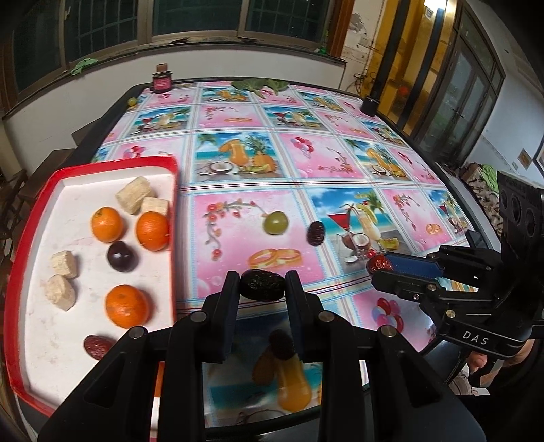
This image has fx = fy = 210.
Q: What depth would a depth sensor at the camera report for the black wrinkled date at pixel column 261, row 285? [centimeters]
A: ~11.3 cm
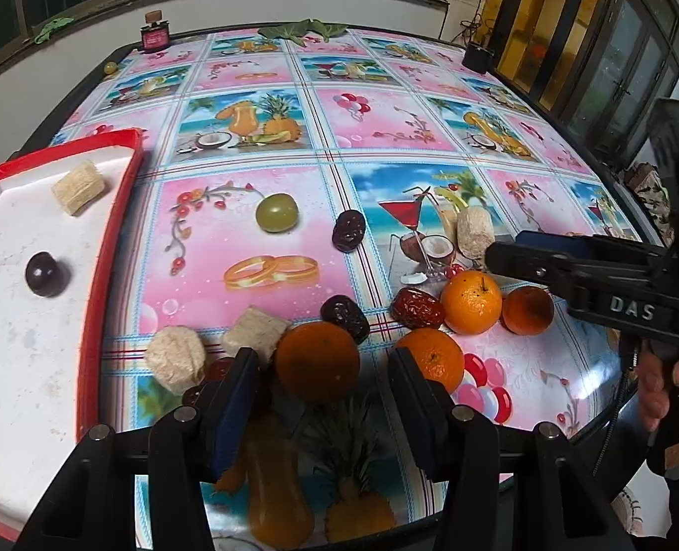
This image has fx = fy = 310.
Q: What depth would a depth sensor at the camera report for the table at pixel column 388, row 113? [centimeters]
A: ~30.2 cm
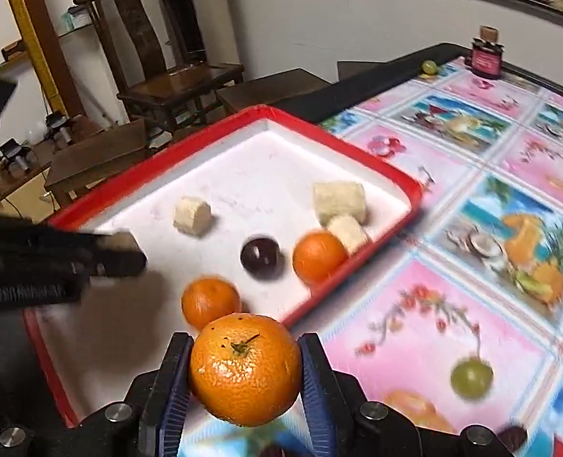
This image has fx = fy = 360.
Q: What depth would a depth sensor at the camera report for the spot at column 5, row 160? [centimeters]
A: ~134.2 cm
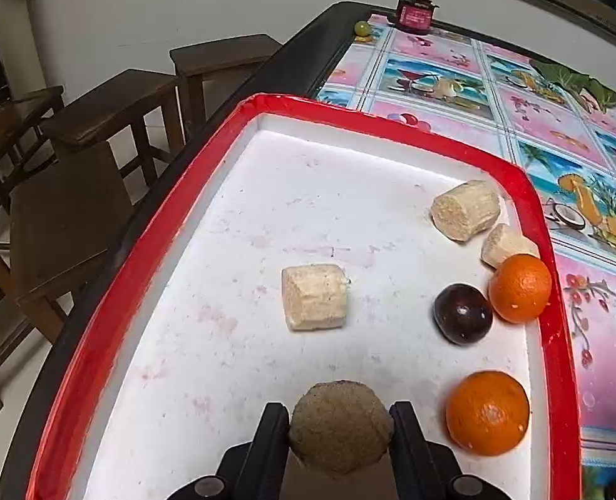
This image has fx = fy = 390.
Q: What depth would a depth sensor at the camera report for the dark plum at pixel column 461, row 314? [centimeters]
A: ~16.4 cm
